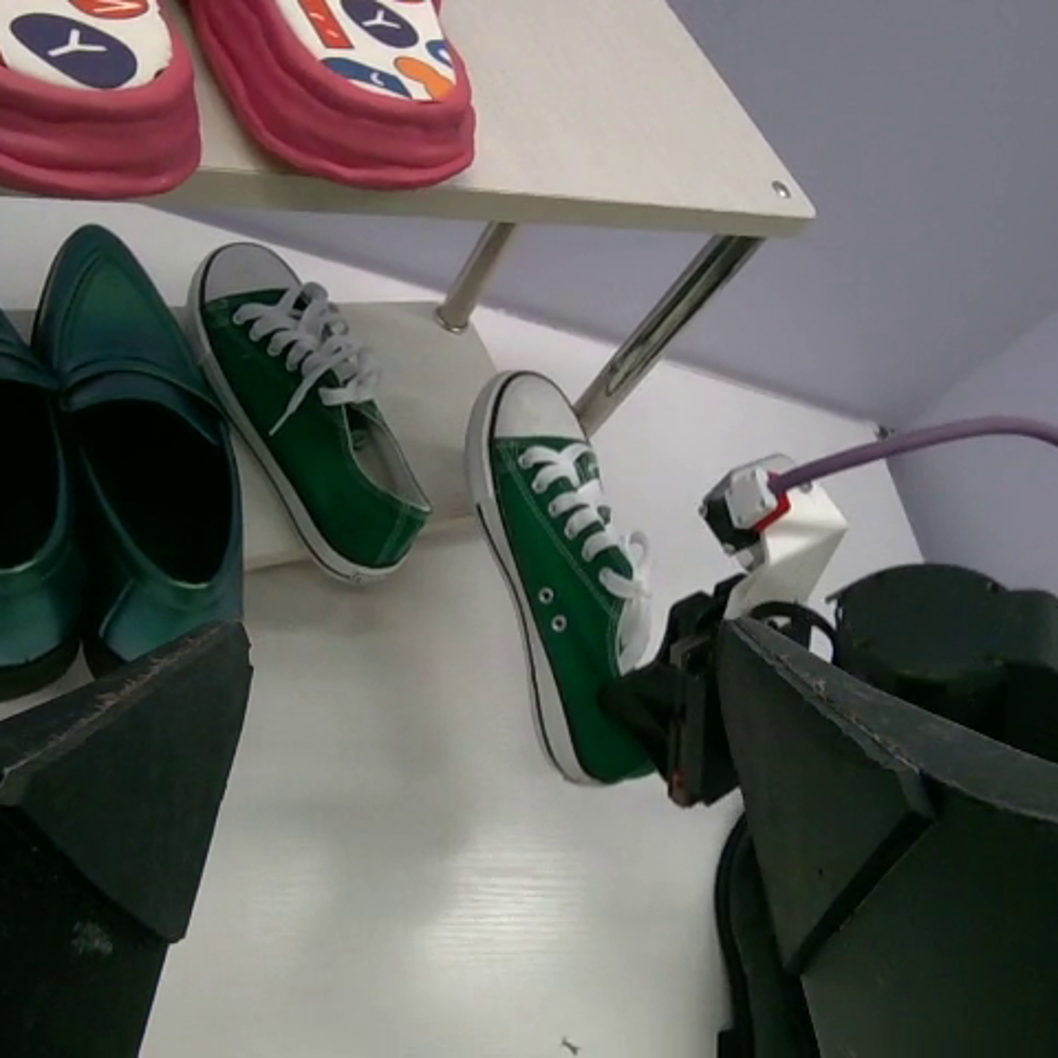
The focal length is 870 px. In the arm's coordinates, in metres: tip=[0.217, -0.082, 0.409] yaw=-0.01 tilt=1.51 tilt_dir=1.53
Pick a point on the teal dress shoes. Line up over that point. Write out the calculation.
Teal dress shoes: pixel (5, 466)
Where the gripper would land: (161, 975)
Gap right in the image ≈ -0.130 m
Gap up in the image ≈ 0.184 m
Image right, in the arm's axes = (cos(yaw), sin(yaw)) = (cos(-0.01), sin(-0.01)) = (1.000, -0.010)
Image up, in the arm's axes = (-sin(yaw), cos(yaw)) = (0.010, 1.000)
Move = gap right × image right + gap up × image up = -0.130 × (1.000, -0.010) + 0.184 × (0.010, 1.000) = (-0.128, 0.185) m
Goal = tip + move = (0.217, -0.082) + (-0.128, 0.185) = (0.089, 0.103) m
Length of the move = √((-0.128)² + 0.185²) = 0.225 m
Lined up before the move (within 0.02 m)? 0.225 ≥ 0.02, so no
